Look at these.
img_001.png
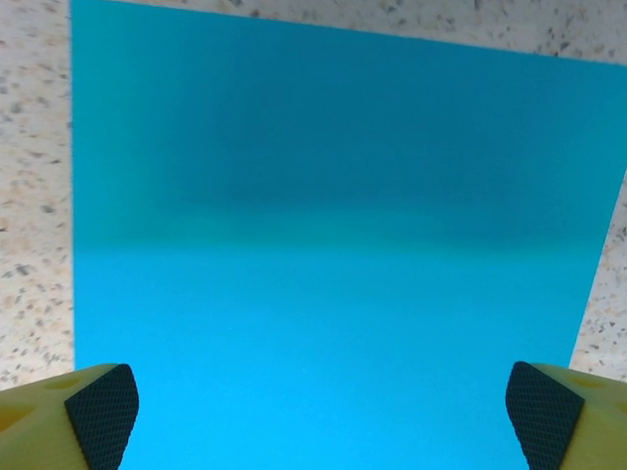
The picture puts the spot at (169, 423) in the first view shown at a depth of 15.6 cm.
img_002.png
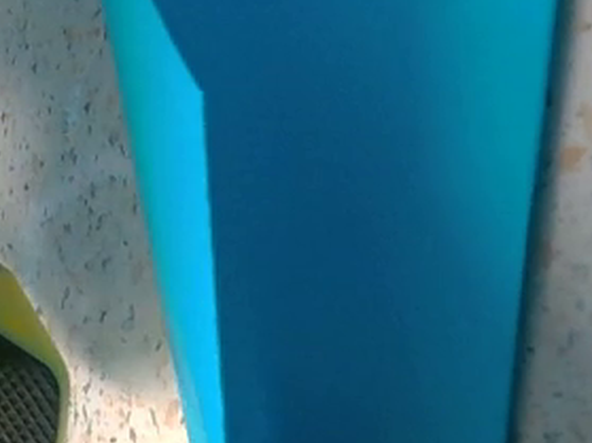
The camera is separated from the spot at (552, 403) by 7.8 cm.
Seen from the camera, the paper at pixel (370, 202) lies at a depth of 9.4 cm.
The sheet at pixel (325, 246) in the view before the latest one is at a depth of 13.9 cm.
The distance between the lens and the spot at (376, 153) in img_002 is 9.4 cm.
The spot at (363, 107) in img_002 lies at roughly 9.6 cm from the camera.
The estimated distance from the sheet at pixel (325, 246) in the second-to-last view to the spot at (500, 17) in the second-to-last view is 9.3 cm.
